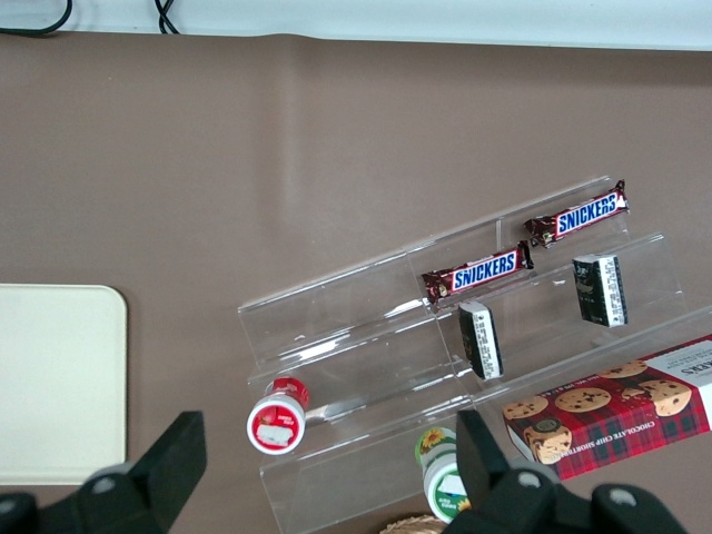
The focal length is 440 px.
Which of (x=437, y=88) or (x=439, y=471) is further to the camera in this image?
(x=437, y=88)

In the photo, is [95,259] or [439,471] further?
[95,259]

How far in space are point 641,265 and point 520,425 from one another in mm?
307

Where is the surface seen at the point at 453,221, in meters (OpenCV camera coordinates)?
(0.121, -0.056, 0.588)

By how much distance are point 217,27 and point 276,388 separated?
45.9 cm

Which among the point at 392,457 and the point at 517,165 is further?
the point at 517,165

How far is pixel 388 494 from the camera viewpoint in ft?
1.62

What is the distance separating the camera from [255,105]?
1.879 feet

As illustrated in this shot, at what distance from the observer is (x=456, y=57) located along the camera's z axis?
0.59m

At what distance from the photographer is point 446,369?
1.923 feet

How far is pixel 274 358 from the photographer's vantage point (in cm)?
57.7

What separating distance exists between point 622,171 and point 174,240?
0.60 metres

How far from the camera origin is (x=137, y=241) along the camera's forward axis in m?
0.57

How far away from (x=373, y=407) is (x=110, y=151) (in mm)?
473

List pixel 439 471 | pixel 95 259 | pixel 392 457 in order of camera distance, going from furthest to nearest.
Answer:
pixel 95 259
pixel 392 457
pixel 439 471

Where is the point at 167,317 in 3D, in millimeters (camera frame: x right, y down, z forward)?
(-255, 70, 577)

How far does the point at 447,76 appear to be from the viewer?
0.59m

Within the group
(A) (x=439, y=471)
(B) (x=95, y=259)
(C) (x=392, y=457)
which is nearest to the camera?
(A) (x=439, y=471)

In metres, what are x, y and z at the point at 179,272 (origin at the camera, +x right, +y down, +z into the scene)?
(-0.238, 0.011, 0.576)

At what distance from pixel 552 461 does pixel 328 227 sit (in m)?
0.36

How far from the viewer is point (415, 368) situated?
58.7 centimetres

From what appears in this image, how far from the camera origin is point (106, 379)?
1.883ft

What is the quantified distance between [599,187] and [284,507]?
1.833 ft
